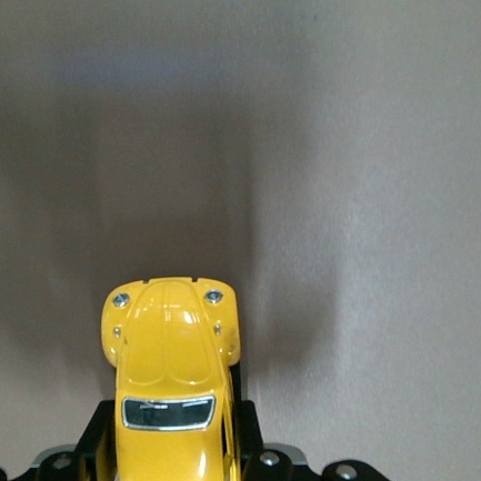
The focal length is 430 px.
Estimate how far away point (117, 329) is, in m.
0.138
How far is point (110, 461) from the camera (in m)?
0.137
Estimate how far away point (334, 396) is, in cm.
15.9
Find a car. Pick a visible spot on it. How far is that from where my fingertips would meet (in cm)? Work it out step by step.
Where the fingertips would meet: at (177, 420), depth: about 16.4 cm
Car: at (170, 407), depth: about 12.7 cm
Forward = object depth - fingertip depth = 12.7 - 16.4 = -3.7 cm
Right of the fingertips: about 0.0 cm
Down from the fingertips: about -1.7 cm
Total distance = sqrt(forward^2 + right^2 + down^2) = sqrt((-3.7)^2 + 0.0^2 + (-1.7)^2) = 4.1 cm
